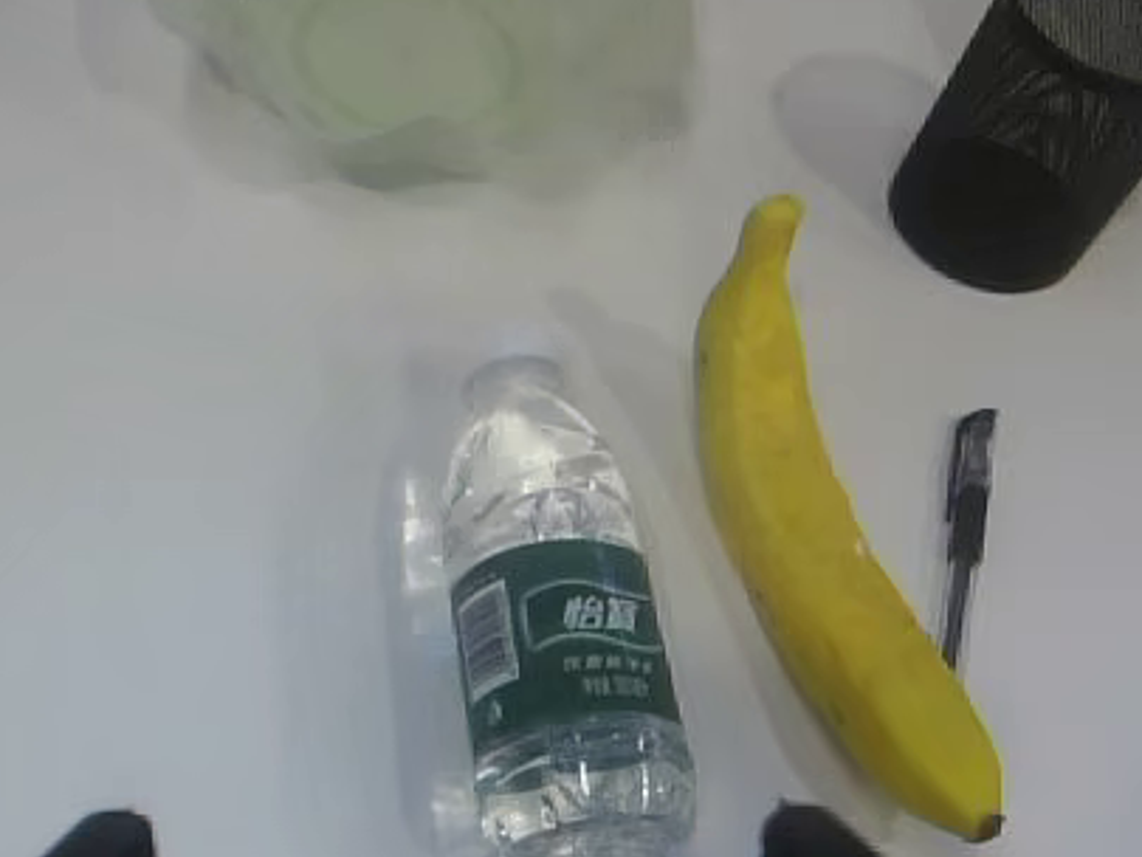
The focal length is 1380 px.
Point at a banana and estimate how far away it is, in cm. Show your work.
Location: (852, 644)
Edge pixels: (727, 273), (917, 813)
Apparent size = sqrt((917 - 727)^2 + (813 - 273)^2) = 572 px
True size ≈ 17.4 cm
Depth = focal length * true size / apparent size = 1380 * 17.4 / 572 = 42.0 cm
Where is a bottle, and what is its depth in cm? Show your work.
Location: (582, 759)
Edge pixels: (455, 623), (655, 613)
Apparent size = sqrt((655 - 455)^2 + (623 - 613)^2) = 200 px
True size ≈ 5.6 cm
Depth = focal length * true size / apparent size = 1380 * 5.6 / 200 = 38.6 cm
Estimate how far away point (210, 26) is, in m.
0.529
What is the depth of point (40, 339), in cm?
47.2
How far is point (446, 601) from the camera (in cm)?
43.9
